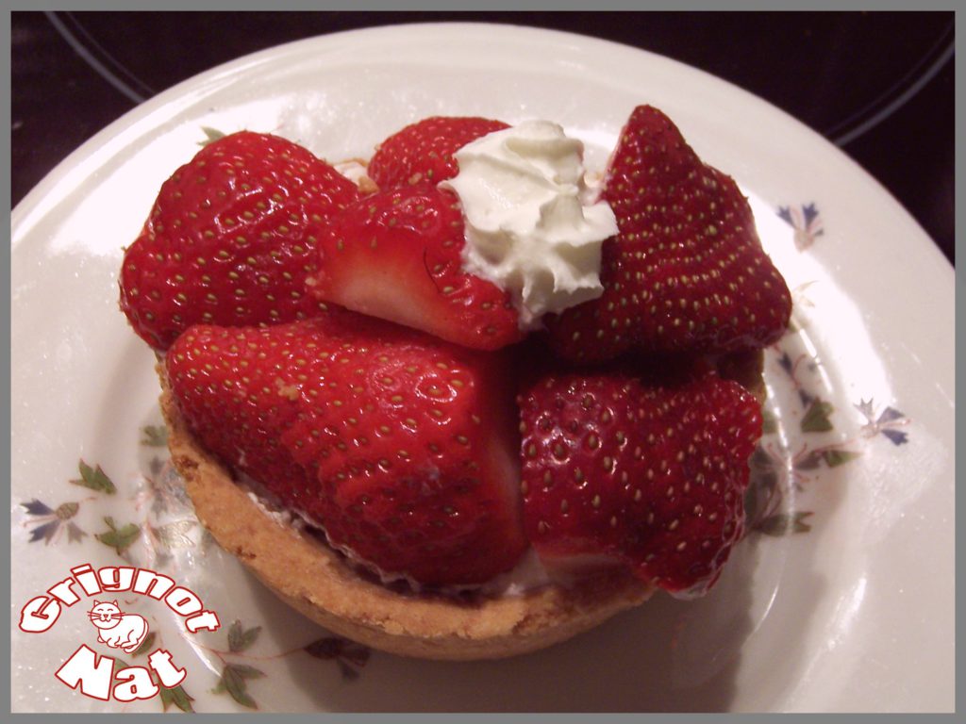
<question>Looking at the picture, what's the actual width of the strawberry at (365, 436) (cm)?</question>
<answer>Around 3.2 cm</answer>
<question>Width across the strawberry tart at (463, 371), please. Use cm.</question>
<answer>Around 9.7 cm</answer>
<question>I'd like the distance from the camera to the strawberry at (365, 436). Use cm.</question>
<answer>Around 19.1 cm</answer>
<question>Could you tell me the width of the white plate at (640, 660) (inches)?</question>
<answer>Around 7.0 in</answer>
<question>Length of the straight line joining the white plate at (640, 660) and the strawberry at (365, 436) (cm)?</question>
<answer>Around 7.3 cm</answer>
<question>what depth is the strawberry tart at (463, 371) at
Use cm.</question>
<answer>Around 19.3 cm</answer>
